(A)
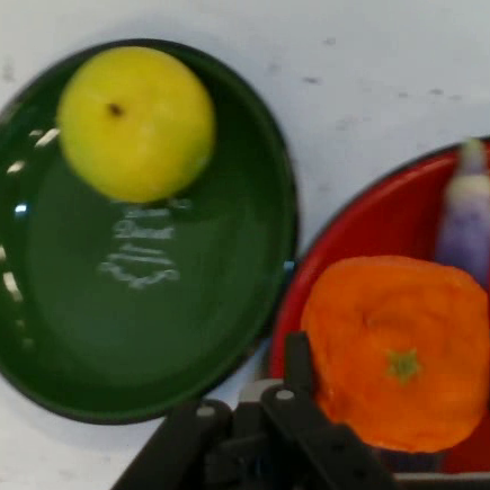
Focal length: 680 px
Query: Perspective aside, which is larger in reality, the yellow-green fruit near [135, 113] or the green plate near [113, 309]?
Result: the green plate
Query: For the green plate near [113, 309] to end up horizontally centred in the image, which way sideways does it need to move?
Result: right
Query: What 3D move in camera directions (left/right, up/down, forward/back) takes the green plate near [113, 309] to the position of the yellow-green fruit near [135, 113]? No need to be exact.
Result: 0.03 m to the right; 0.11 m up; 0.07 m back
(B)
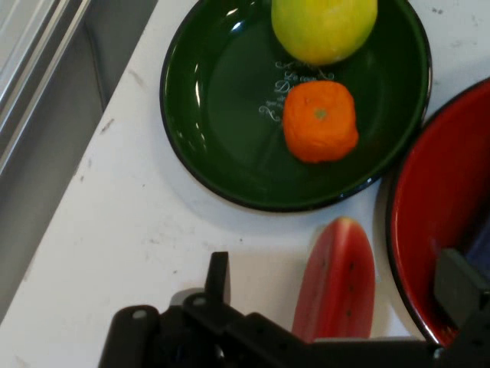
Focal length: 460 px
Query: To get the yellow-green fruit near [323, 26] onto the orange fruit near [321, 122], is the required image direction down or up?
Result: down
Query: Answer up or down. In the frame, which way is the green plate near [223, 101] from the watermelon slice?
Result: up
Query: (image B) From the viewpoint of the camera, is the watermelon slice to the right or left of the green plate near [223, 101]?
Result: right
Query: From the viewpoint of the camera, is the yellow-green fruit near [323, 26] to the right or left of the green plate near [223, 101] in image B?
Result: right
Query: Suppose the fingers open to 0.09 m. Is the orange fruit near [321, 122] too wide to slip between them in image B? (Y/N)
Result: N
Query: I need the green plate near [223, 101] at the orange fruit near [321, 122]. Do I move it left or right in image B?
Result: right
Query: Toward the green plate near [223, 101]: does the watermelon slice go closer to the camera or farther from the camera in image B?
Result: farther
